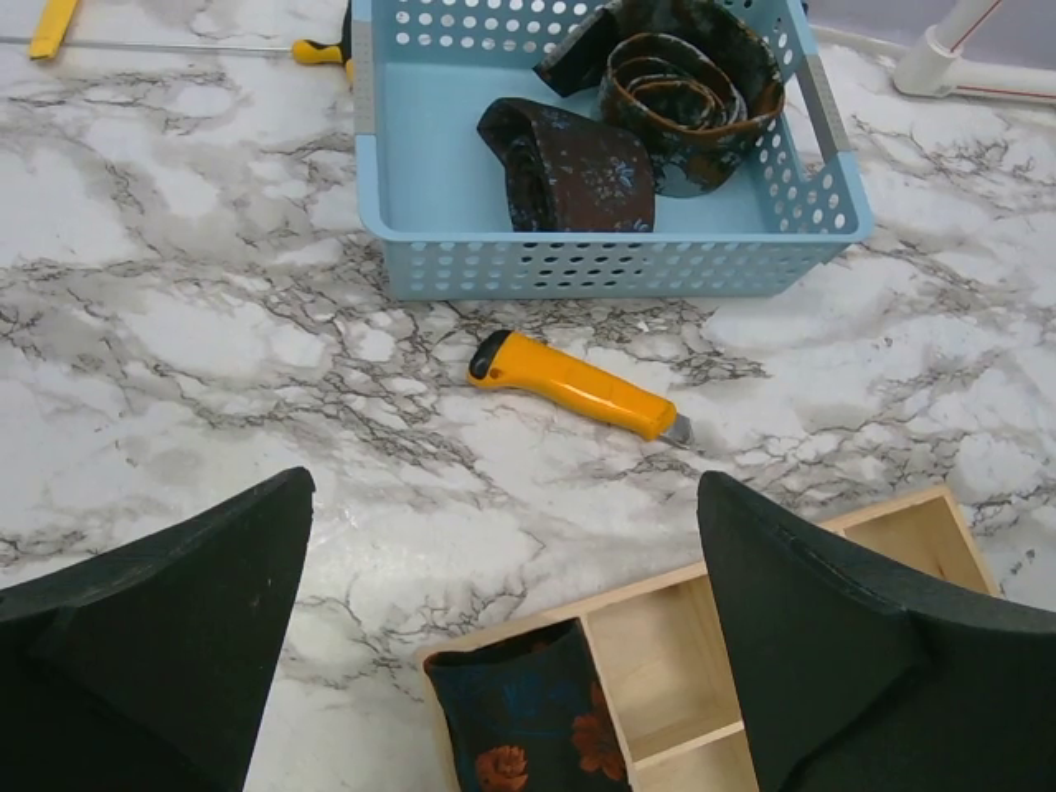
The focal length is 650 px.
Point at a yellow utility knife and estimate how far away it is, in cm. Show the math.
Location: (507, 362)
Endpoints: (475, 352), (687, 419)
Apparent span = √((687 - 475)² + (419 - 352)²) = 222 px
Physical span ≈ 13.9 cm
Depth = focal length × physical span / apparent span = 650 × 13.9 / 222 = 40.7 cm
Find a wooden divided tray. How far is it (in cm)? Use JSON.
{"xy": [654, 634], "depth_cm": 36.2}
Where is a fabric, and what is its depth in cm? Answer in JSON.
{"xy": [578, 172], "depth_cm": 37.3}
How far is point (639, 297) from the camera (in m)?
0.43
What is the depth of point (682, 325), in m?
0.43
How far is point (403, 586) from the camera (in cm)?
34.6
